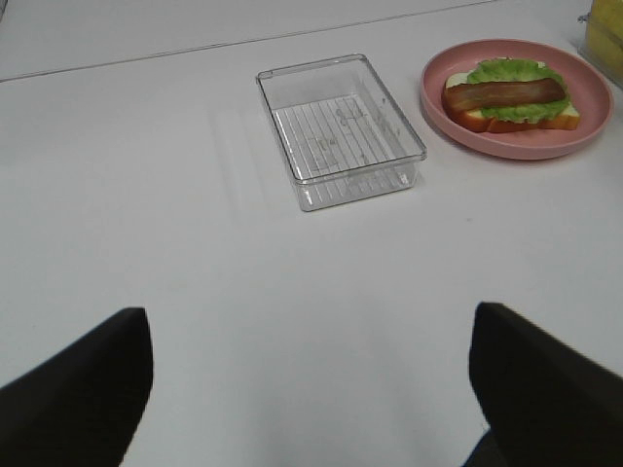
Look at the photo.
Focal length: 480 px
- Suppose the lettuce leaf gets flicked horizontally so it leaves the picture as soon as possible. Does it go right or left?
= right
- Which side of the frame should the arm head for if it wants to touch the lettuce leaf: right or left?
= right
